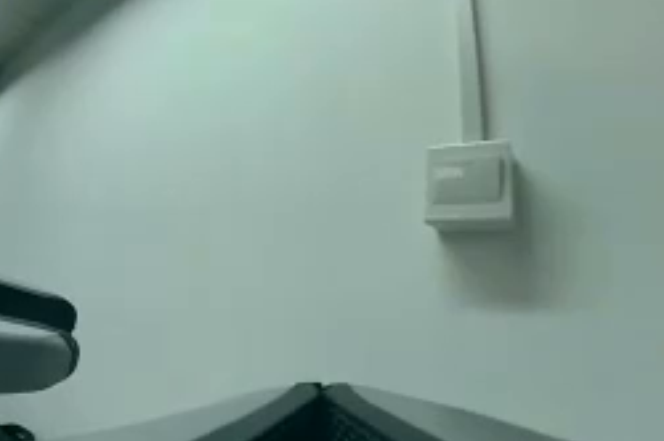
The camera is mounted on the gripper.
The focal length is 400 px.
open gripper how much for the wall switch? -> 8.1 cm wide.
